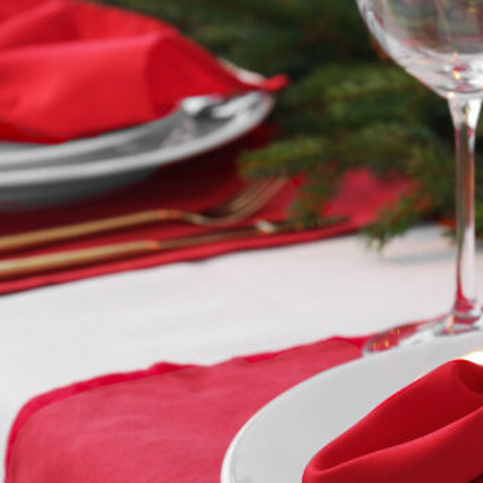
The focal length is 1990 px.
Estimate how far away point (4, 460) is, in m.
0.744
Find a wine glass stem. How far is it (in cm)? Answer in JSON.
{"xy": [464, 207], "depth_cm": 75.5}
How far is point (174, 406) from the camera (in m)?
0.733
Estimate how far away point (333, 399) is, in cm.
66.5
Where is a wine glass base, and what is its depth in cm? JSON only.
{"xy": [429, 331], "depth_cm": 77.7}
